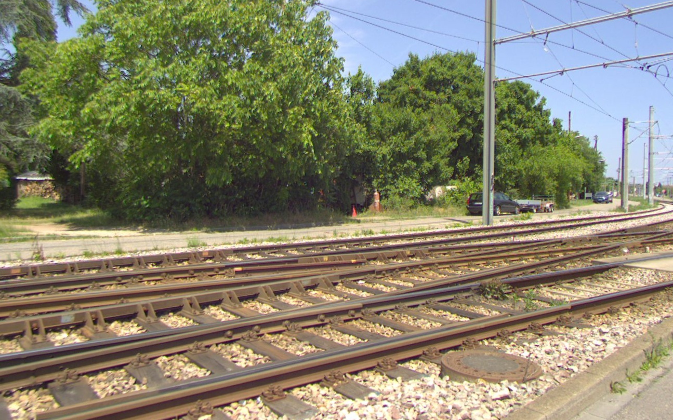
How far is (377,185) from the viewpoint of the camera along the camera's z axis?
101 feet

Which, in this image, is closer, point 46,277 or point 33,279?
point 33,279

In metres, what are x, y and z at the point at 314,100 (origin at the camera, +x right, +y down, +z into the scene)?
(-0.87, -4.12, 20.03)

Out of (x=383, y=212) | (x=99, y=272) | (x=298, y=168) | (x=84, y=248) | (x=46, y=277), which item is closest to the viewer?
(x=46, y=277)

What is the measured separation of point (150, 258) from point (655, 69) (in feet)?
58.5

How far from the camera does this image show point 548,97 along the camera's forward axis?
4440 cm

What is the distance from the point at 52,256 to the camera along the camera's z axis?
9.98 m

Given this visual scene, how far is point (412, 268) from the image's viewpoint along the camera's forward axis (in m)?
9.95

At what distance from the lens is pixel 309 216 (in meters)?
23.8

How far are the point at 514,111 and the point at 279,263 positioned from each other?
37.6 m

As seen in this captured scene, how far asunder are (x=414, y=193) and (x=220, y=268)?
22.6 metres

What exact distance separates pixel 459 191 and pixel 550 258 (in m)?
24.5

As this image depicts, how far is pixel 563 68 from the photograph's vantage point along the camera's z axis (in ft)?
65.8

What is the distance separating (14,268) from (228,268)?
3.47 metres

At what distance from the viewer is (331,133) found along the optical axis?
79.0ft

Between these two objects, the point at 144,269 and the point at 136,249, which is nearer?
the point at 144,269

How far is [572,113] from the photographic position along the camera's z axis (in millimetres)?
59073

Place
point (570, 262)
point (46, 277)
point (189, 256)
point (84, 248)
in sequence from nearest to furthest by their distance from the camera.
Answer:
point (46, 277)
point (189, 256)
point (570, 262)
point (84, 248)

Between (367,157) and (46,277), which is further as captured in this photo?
(367,157)

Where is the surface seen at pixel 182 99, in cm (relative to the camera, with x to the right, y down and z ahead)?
(-515, -354, 1675)

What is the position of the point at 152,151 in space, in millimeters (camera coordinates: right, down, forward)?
(-6536, -1976, 17841)

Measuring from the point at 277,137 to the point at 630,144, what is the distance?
34267 millimetres

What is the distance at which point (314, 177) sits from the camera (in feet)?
74.5
